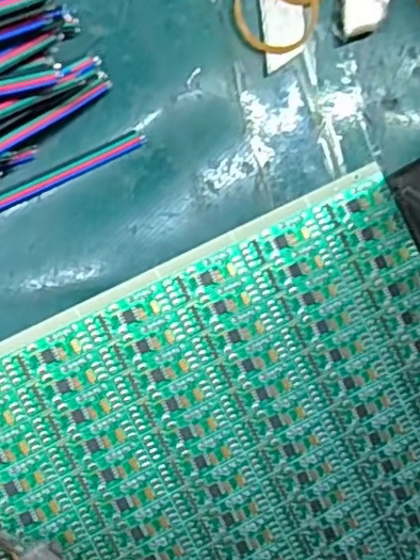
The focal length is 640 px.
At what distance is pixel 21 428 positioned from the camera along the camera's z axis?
0.723 feet

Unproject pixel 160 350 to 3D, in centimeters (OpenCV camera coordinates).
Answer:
(-1.9, 2.7, 23.7)

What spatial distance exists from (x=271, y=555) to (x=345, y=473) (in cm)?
4.3

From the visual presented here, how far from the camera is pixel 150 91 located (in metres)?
0.25

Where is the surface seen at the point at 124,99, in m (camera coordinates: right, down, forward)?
(-0.032, -0.065, 0.244)

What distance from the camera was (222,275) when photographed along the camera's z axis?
0.25 m

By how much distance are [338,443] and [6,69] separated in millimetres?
178

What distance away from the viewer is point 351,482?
0.813ft

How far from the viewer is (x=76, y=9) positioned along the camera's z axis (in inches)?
9.65

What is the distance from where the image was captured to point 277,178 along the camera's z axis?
25.6 centimetres

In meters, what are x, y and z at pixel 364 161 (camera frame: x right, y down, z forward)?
(0.059, -0.044, 0.265)

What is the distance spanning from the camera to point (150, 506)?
228 mm

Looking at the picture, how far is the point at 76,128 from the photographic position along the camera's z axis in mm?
238

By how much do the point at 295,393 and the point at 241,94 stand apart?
11.5 cm

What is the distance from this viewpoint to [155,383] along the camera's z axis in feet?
0.77

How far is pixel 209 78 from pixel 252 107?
1.9cm

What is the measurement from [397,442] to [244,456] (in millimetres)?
61

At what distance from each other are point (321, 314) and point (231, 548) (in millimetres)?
95
